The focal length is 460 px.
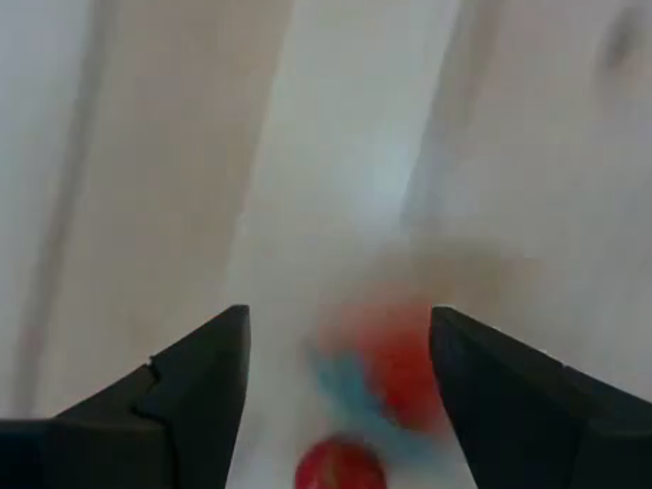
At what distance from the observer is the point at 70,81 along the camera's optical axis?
12.2cm

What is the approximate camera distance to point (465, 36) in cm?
13.0

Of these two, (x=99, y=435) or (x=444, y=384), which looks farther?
(x=444, y=384)

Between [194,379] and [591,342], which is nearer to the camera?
[194,379]

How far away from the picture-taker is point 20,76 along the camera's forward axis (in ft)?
0.395

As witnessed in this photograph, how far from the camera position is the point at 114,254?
0.128 meters

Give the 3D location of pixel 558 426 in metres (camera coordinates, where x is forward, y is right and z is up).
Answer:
(0.064, 0.031, -0.025)

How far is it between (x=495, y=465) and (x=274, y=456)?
0.257 ft

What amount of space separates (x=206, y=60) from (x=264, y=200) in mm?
41

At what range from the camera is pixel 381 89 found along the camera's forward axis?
0.424 feet

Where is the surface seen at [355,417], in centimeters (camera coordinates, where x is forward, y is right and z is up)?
(14.0, 0.9, -5.2)

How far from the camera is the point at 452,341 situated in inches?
3.72

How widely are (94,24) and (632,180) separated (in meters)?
0.158

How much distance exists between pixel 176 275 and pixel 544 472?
0.100 meters

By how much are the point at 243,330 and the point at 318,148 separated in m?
0.058

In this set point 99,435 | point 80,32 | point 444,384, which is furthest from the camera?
point 80,32

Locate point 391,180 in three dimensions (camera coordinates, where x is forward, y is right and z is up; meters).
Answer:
(0.133, 0.018, 0.018)

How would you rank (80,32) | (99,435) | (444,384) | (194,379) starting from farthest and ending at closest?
(80,32), (444,384), (194,379), (99,435)

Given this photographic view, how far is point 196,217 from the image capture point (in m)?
0.129

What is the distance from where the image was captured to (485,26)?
13.0 cm

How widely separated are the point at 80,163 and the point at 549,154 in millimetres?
133

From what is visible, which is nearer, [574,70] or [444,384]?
[444,384]

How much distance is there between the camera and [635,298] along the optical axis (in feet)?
0.467
